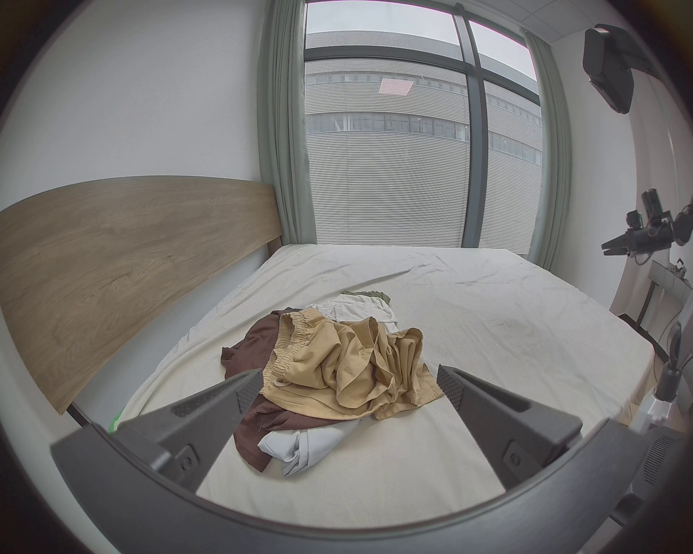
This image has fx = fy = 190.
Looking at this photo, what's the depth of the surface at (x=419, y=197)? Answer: 1.404m
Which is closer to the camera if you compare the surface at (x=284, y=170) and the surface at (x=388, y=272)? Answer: the surface at (x=388, y=272)
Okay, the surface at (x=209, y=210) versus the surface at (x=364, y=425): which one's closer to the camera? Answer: the surface at (x=364, y=425)
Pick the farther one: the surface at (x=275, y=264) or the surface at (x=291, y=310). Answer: the surface at (x=275, y=264)
